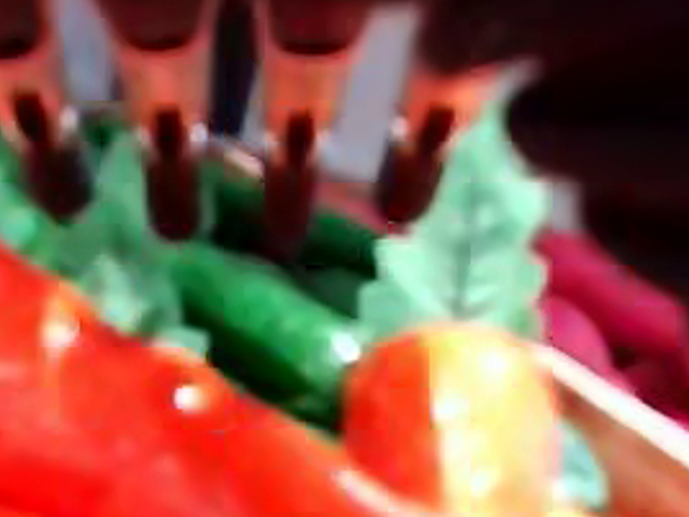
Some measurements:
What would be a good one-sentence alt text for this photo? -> A blurry close-up of shiny, colourful objects that look like vegetables, with pale green leaves among them.
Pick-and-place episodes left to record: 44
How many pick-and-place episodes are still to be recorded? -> 44 episodes
how far is it the leafy tops at <98, 245> to the point at <456, 24> -> The straight-line distance between the leafy tops at <98, 245> and the point at <456, 24> is 0.125 m.
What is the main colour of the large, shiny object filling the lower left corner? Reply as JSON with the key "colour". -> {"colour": "red"}
depth of the leafy tops at <98, 245> -> From the viewpoint of this photo, the leafy tops at <98, 245> are 0.175 m away.
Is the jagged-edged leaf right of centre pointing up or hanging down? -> Pointing up
